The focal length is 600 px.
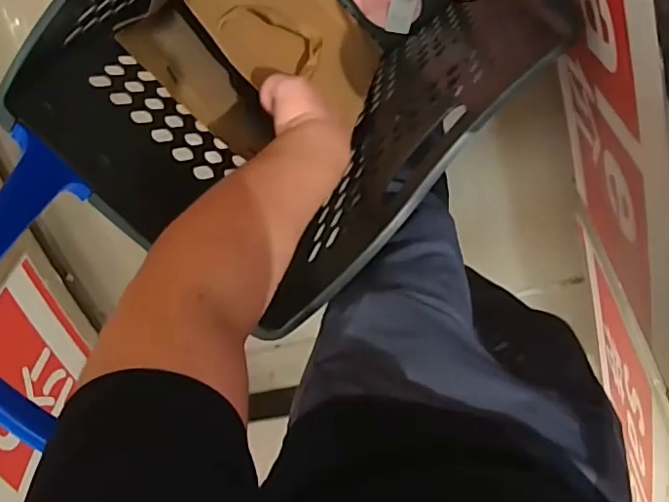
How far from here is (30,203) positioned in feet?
1.626

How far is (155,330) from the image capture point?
11.94 inches

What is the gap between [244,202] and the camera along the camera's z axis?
402 millimetres

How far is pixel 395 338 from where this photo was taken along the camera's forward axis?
21.16 inches

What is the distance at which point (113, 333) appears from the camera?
306mm

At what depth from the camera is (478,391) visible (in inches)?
20.59

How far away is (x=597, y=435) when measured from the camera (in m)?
0.579

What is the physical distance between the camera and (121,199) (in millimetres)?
566

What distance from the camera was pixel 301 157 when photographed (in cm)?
46.6
